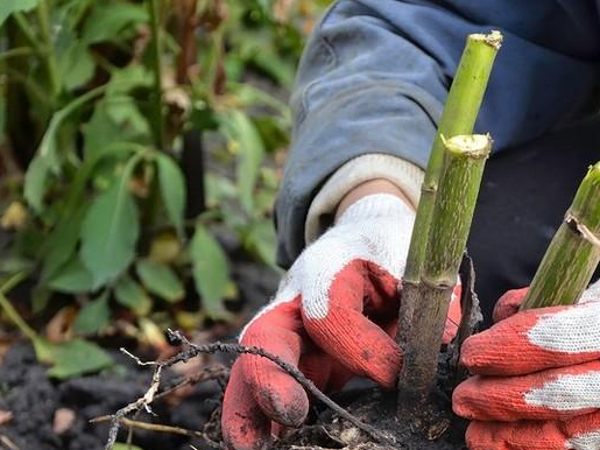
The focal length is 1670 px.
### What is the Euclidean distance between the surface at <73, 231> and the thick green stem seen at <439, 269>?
463 millimeters

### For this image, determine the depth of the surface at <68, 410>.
Around 1141 millimeters.

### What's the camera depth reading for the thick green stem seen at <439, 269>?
Looks like 829 millimeters.

